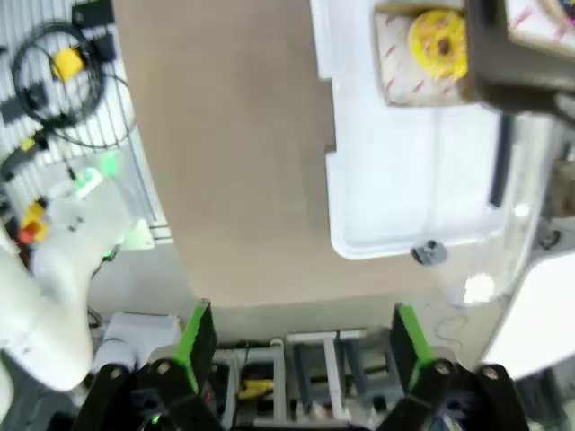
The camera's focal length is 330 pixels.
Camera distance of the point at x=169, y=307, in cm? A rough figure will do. About 192cm.
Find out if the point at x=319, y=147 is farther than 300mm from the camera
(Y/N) Y
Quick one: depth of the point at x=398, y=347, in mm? Close to 122mm.
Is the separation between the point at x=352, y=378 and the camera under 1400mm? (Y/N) N
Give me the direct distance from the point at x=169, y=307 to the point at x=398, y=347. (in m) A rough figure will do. Roughly 2.03m in a straight line.
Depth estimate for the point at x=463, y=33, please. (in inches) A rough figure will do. Roughly 12in from the viewpoint.
